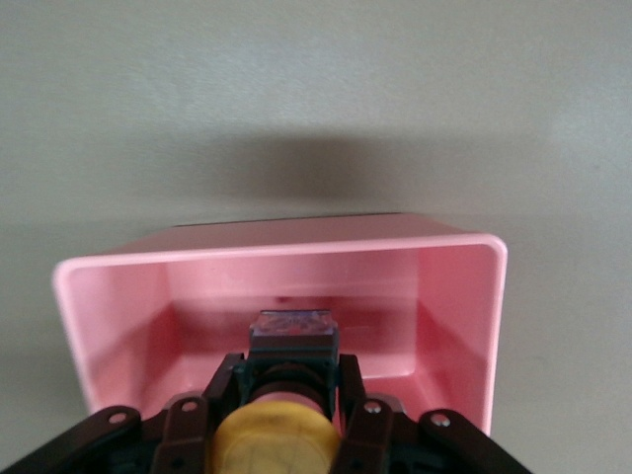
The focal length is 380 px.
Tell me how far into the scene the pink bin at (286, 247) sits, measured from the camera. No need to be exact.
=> Approximately 13 centimeters.
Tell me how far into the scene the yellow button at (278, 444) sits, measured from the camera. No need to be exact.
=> Approximately 10 centimeters.
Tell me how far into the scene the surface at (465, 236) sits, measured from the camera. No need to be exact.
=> Approximately 13 centimeters.
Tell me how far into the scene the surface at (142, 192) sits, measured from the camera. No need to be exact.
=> Approximately 18 centimeters.
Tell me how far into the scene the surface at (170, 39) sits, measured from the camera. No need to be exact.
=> Approximately 17 centimeters.
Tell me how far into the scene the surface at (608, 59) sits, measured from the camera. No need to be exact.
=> Approximately 18 centimeters.
